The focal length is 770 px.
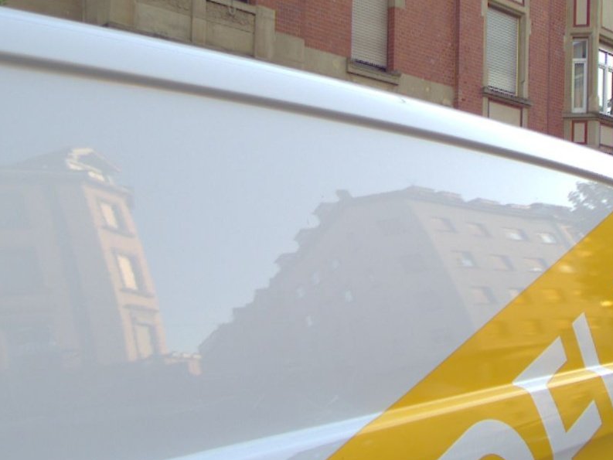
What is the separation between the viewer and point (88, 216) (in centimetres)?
111

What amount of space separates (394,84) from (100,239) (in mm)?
795

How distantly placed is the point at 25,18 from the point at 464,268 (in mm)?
1066

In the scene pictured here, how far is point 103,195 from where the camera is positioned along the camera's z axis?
1.13m

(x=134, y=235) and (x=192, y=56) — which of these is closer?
(x=134, y=235)

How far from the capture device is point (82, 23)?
1265mm

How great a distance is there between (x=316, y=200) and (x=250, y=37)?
0.30 meters

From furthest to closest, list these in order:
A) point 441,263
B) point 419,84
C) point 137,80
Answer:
point 441,263 > point 419,84 > point 137,80

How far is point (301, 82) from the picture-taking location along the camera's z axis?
1.51 meters

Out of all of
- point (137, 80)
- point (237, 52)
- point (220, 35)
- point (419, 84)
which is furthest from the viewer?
point (419, 84)

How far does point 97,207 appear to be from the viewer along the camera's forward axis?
44.7 inches

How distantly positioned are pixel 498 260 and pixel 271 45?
704 mm

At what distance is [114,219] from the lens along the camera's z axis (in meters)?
1.16

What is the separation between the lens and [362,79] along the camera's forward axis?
1.64 metres

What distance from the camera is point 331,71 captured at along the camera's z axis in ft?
5.11

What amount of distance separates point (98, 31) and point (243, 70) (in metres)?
0.39

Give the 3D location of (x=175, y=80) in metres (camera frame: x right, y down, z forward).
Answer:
(-0.22, -0.24, 1.30)

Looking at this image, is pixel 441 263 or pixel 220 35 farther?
pixel 441 263

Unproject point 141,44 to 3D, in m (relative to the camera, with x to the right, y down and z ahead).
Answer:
(-0.30, -0.32, 1.40)

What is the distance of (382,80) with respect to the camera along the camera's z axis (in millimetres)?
1619

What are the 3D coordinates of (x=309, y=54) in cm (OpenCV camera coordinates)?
(0, -31, 144)

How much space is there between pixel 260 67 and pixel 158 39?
0.19 metres
